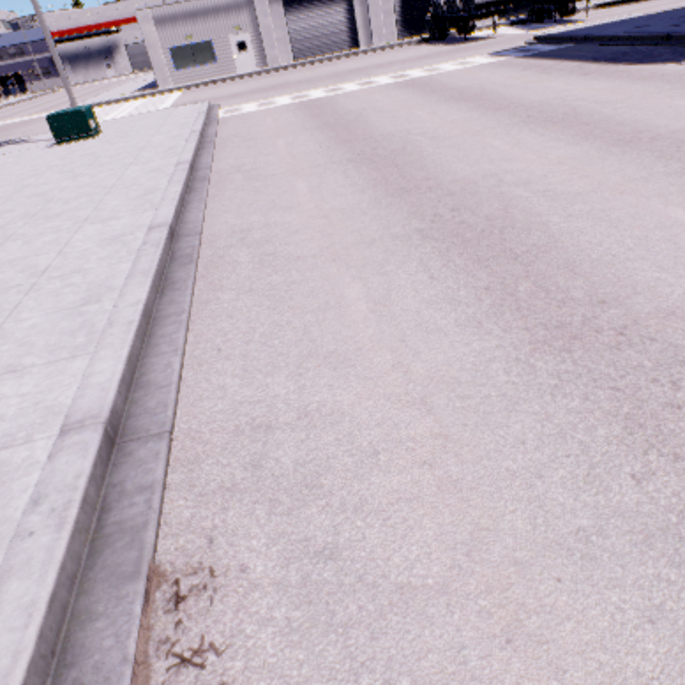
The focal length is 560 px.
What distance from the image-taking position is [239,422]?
4.30 meters

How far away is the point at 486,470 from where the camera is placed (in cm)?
340

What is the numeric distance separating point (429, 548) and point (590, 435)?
1.31 m

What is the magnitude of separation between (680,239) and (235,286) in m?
4.81

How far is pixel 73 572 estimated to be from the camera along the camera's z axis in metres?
3.15

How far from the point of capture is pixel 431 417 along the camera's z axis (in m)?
3.93

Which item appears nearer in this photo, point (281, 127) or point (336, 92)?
point (281, 127)

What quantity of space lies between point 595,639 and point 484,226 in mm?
5301

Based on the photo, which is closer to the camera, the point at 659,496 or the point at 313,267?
the point at 659,496

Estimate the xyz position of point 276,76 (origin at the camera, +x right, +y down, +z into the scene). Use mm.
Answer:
(-4101, -16610, 35550)

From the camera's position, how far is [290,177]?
11.0 m

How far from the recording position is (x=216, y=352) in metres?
5.35

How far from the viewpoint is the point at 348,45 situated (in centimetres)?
4239

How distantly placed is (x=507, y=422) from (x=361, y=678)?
188cm

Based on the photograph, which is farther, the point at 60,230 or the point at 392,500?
the point at 60,230

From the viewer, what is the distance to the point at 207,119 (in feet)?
69.5

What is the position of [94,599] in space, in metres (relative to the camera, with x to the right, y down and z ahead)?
(-1.31, 1.36, 3.03)

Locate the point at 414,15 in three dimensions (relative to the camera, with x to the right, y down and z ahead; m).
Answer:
(5.38, -24.44, 42.17)

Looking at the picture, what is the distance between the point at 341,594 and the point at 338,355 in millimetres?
2341

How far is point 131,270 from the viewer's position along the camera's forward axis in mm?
6926

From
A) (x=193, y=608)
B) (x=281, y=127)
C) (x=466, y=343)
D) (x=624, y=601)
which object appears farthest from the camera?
(x=281, y=127)

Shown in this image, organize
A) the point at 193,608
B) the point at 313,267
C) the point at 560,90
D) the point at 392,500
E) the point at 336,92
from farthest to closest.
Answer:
1. the point at 336,92
2. the point at 560,90
3. the point at 313,267
4. the point at 392,500
5. the point at 193,608

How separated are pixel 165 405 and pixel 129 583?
1.72 metres
